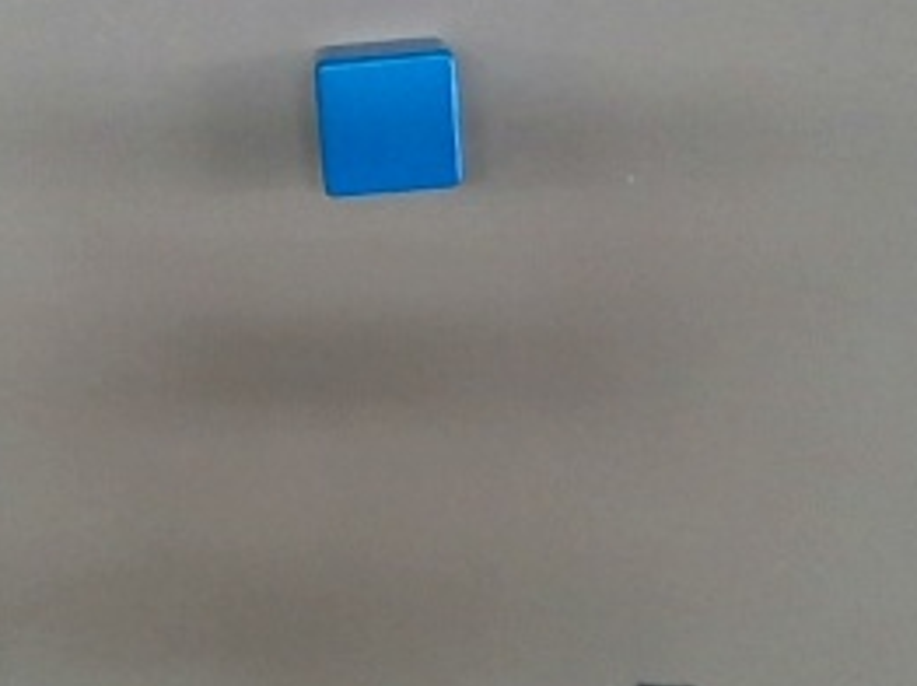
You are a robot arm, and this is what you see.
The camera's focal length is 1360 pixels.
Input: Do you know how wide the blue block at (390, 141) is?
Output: 5.0 centimeters
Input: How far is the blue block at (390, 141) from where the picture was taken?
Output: 48.5 centimeters
